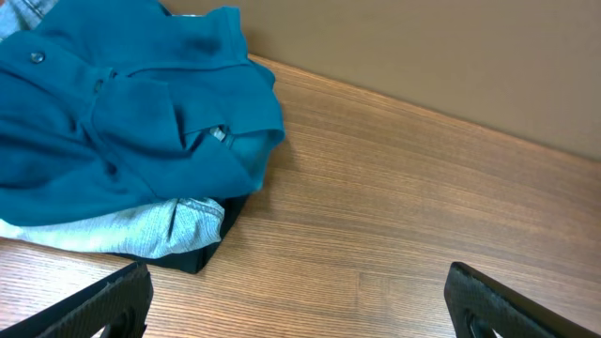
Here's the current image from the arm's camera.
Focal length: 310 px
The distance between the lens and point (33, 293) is 25.8cm.
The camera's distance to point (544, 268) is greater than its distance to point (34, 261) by 15.2cm.
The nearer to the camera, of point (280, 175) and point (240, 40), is point (240, 40).
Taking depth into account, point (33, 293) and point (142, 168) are 14.8cm apart.
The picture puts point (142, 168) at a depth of 24.3cm.
